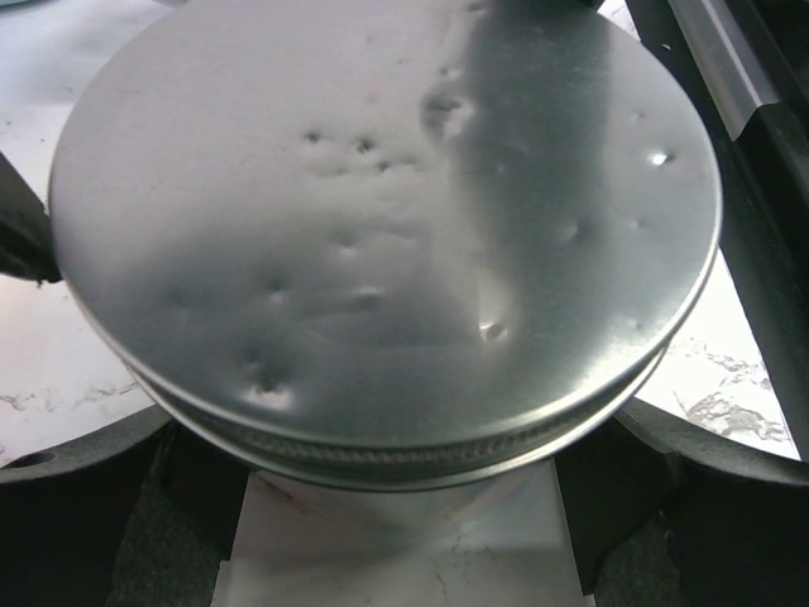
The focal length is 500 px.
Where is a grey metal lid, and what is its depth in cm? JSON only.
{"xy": [358, 224], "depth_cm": 6.0}
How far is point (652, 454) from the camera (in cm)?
8.1
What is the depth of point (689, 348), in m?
0.158
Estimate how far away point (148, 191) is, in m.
0.062
